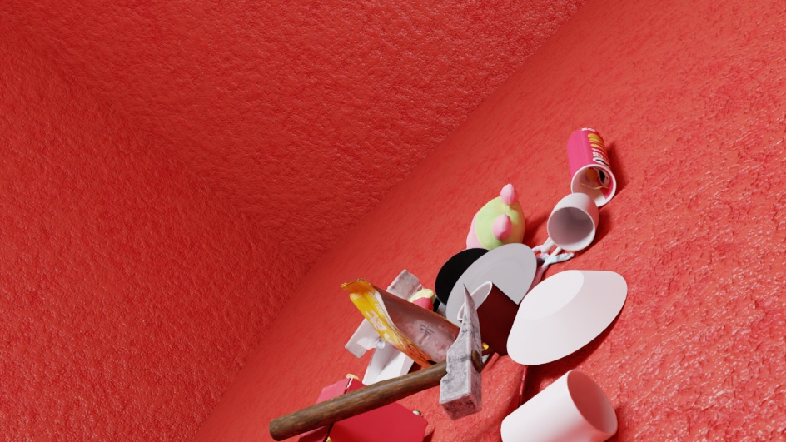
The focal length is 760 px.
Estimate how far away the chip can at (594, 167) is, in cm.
128.1
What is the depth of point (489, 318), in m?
1.062
